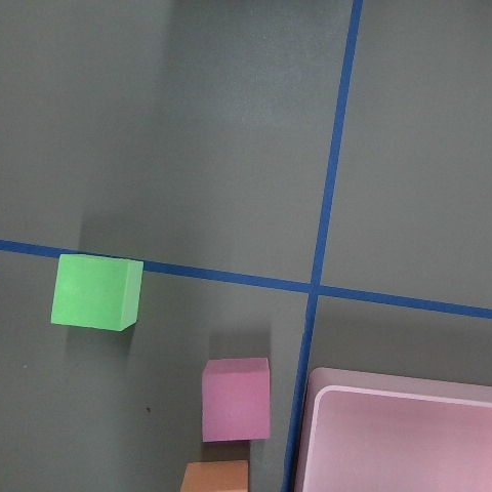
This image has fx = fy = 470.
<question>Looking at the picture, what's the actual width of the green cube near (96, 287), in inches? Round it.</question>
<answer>About 3 in</answer>
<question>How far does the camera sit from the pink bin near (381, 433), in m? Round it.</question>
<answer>About 0.49 m</answer>
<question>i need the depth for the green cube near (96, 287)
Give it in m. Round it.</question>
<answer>About 0.41 m</answer>
